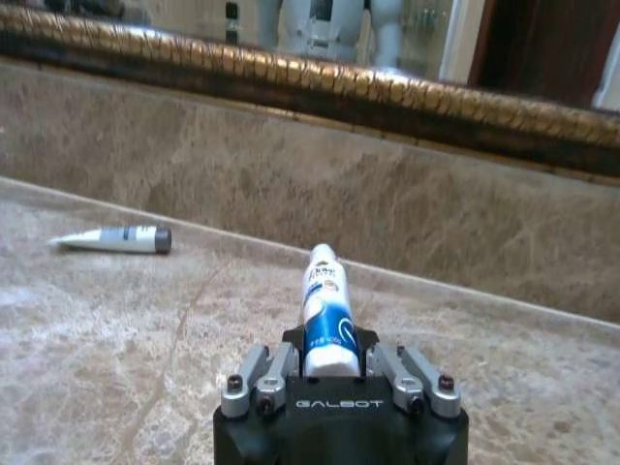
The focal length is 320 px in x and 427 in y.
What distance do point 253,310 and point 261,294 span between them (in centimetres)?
2.6

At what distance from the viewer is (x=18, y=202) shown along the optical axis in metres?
0.405

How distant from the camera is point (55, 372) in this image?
0.695 feet

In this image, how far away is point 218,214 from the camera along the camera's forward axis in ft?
1.393

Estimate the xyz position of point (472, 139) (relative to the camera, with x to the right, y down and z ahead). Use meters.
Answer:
(0.183, -0.086, 0.359)

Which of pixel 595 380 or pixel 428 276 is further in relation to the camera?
pixel 428 276

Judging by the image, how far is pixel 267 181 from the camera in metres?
0.406

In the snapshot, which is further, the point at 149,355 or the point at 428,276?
the point at 428,276

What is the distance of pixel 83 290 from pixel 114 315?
0.048 metres

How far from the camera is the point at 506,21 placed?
1.175m

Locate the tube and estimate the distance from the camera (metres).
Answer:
(325, 308), 0.211 metres

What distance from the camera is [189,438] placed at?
189 mm

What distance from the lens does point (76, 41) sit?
38.4 centimetres

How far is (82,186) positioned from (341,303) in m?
0.420

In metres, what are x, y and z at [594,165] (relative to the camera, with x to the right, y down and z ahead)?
(0.313, -0.062, 0.347)

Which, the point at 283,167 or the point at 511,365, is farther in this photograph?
the point at 283,167

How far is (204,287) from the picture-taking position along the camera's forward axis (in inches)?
12.63

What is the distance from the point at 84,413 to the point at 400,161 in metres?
0.343
